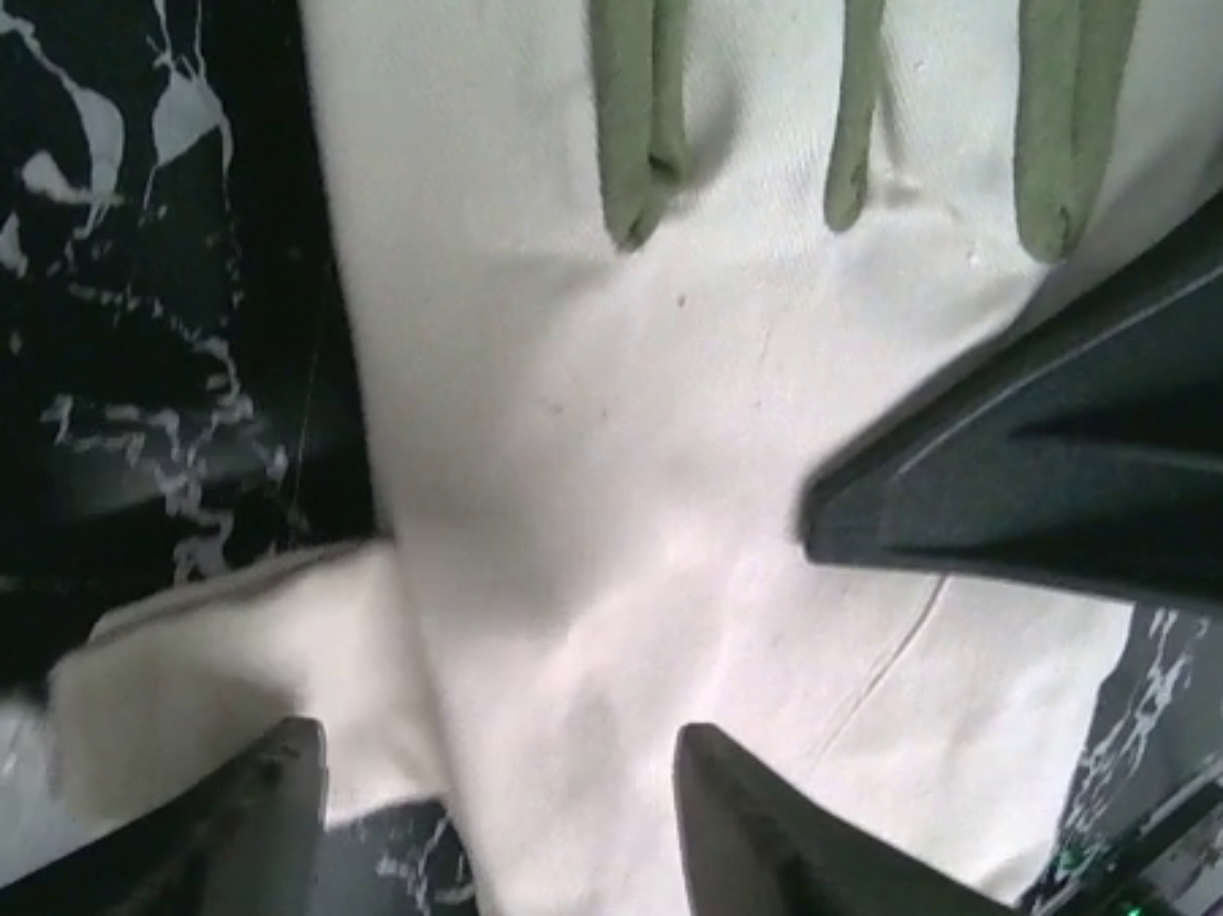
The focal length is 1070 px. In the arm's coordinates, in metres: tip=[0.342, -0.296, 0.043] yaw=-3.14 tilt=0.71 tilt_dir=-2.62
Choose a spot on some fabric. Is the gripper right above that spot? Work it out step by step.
Fabric: pixel (599, 422)
Spot straight below the gripper: (466, 716)
Offset right in the picture: about 0.027 m
Offset up in the picture: about 0.037 m
Picture right, in the arm's axes = (cos(yaw), sin(yaw)) = (cos(-3.14), sin(-3.14)) = (-1.000, -0.002)
Picture up, in the arm's axes = (-sin(yaw), cos(yaw)) = (0.002, -1.000)
Move = offset right * picture right + offset up * picture up = 0.027 * (-1.000, -0.002) + 0.037 * (0.002, -1.000) = (-0.027, -0.037) m
Target = tip + move = (0.342, -0.296) + (-0.027, -0.037) = (0.315, -0.333) m
Length of the move = sqrt((-0.027)^2 + (-0.037)^2) = 0.046 m
Lined up (within 0.02 m)? 0.046 >= 0.02, so no
